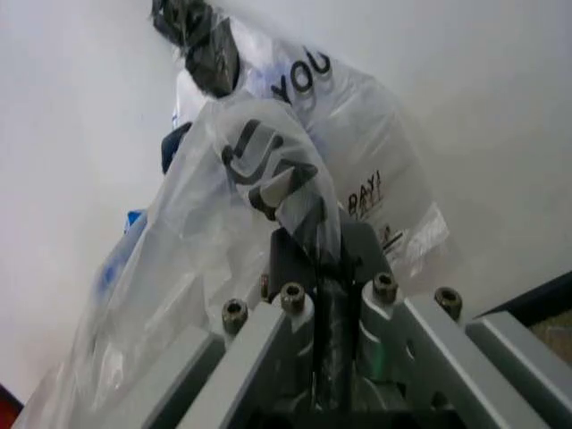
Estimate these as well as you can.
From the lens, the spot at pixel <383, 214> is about 40 centimetres away.
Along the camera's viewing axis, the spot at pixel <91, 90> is 41 centimetres out.
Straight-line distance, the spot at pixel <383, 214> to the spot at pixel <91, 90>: 43 centimetres.
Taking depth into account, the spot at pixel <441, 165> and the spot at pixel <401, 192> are 7 centimetres apart.
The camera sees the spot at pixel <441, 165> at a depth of 40 centimetres.
